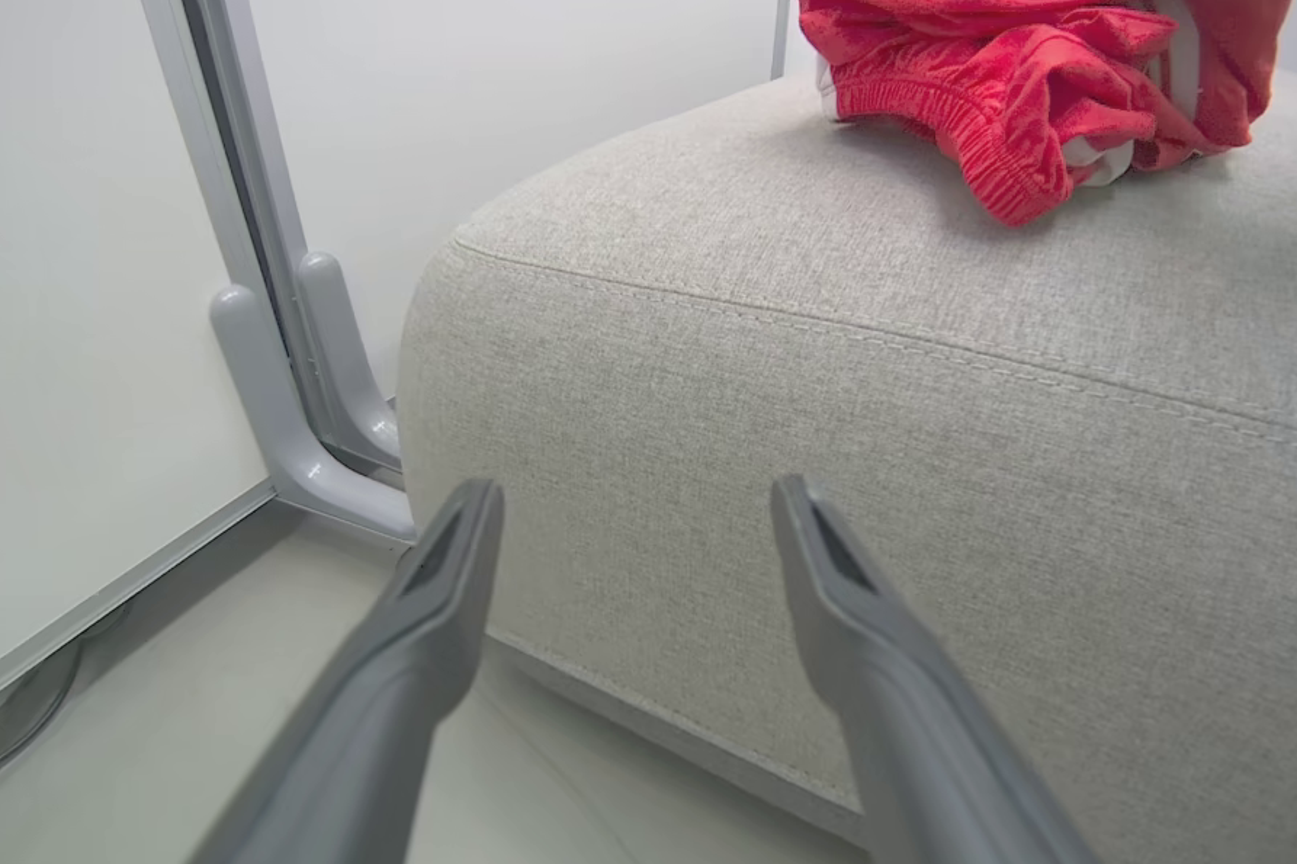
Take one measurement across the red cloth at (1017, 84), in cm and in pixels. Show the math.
True size ≈ 17.3 cm
Edges: (835, 84), (1268, 84)
Apparent size = 1268 - 835 = 433 px
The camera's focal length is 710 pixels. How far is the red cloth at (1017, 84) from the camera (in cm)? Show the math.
Distance = focal length × true size / apparent size = 710 × 17.3 / 433 = 28.4 cm
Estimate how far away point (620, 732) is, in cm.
49.3
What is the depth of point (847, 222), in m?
0.280
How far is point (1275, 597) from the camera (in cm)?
19.7
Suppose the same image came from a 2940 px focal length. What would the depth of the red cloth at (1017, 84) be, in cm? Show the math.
Distance = focal length × true size / apparent size = 2940 × 17.3 / 433 = 117.5 cm
